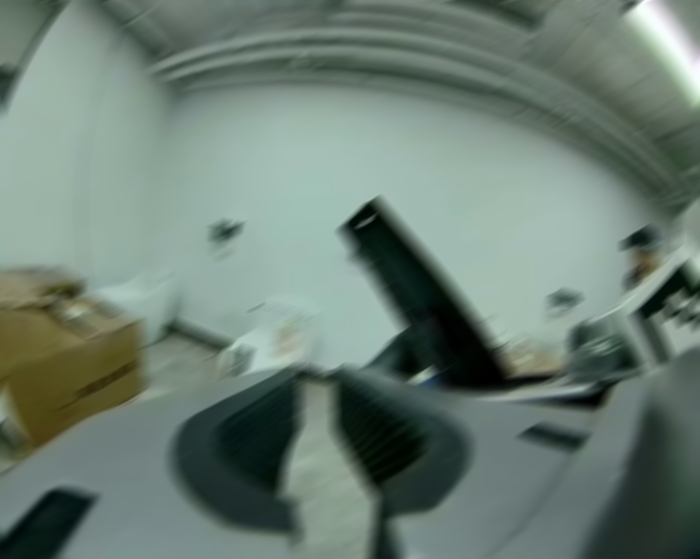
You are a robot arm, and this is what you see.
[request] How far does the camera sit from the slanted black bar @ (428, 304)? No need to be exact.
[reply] 0.2 meters or so.
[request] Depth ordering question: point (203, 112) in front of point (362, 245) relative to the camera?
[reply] No
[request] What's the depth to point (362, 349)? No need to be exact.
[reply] The camera is 1.7 meters from point (362, 349).
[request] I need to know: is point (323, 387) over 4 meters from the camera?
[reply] No
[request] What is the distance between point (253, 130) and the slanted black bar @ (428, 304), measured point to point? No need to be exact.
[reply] roughly 2.0 meters
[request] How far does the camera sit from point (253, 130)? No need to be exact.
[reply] The depth is 1.5 meters.
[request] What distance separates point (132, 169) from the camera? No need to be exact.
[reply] Somewhere near 1.2 meters.
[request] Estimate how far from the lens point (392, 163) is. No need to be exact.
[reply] Estimated at 1.5 meters.
